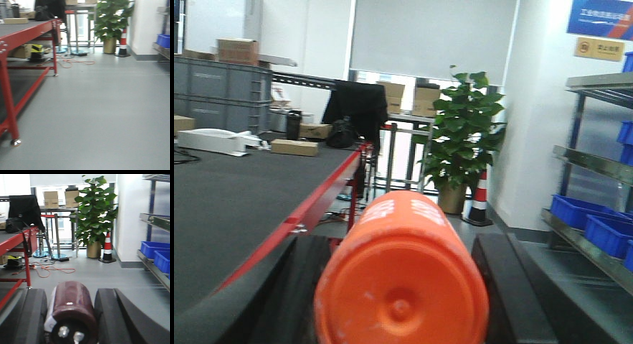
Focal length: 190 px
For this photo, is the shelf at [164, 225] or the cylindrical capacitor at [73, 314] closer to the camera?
The cylindrical capacitor, by the look of it.
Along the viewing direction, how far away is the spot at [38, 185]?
3.24 m from the camera.
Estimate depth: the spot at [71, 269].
I'd say 2.83 m.
